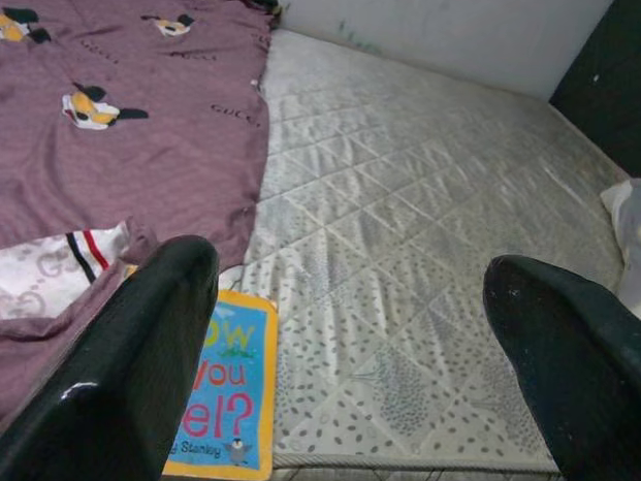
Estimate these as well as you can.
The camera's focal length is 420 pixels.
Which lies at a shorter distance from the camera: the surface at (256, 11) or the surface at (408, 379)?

The surface at (408, 379), I think.

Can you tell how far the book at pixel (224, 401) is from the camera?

About 0.401 m.

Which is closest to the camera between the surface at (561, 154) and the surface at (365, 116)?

The surface at (365, 116) is closest.

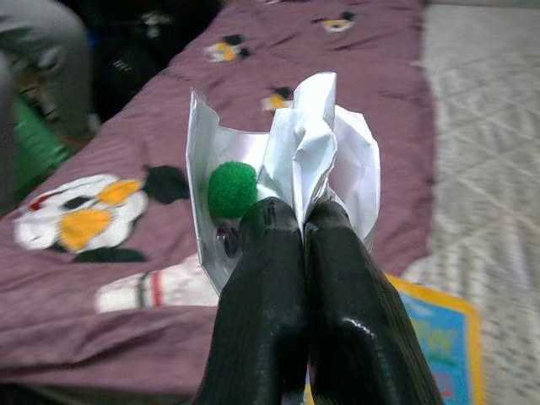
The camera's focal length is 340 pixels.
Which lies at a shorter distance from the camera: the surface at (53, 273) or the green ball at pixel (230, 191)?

The green ball at pixel (230, 191), I think.

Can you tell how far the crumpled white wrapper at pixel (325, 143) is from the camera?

About 0.088 m.

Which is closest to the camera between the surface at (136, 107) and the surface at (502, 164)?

The surface at (502, 164) is closest.

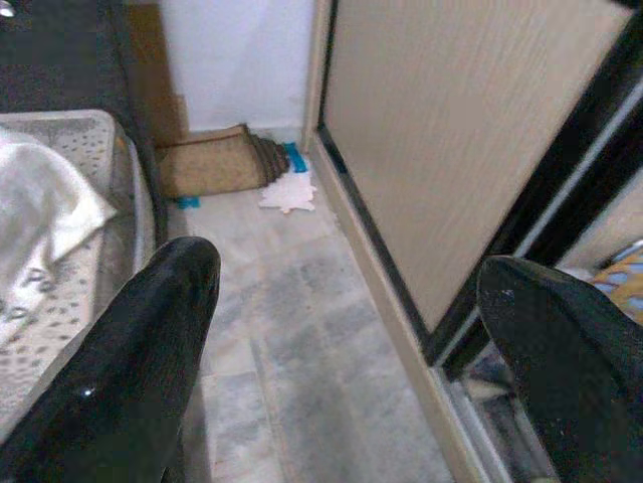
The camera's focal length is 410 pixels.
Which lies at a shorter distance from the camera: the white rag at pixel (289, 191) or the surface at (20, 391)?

The surface at (20, 391), I think.

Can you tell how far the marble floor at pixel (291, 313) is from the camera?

About 0.982 m.

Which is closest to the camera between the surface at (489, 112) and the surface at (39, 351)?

The surface at (39, 351) is closest.

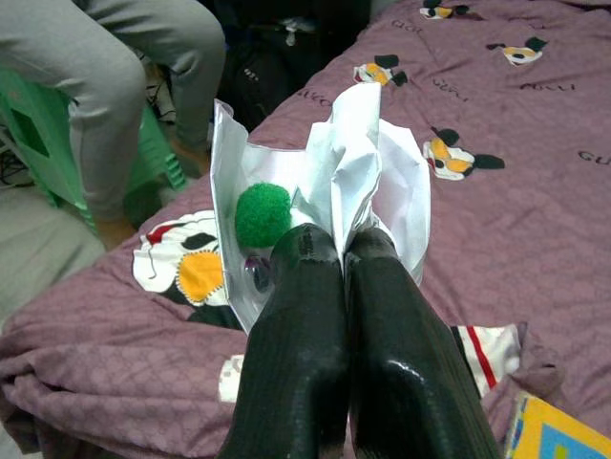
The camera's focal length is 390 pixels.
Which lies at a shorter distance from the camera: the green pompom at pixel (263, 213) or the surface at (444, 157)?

The green pompom at pixel (263, 213), I think.

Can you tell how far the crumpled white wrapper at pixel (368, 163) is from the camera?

About 0.086 m.

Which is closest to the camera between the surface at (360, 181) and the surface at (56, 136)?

The surface at (360, 181) is closest.

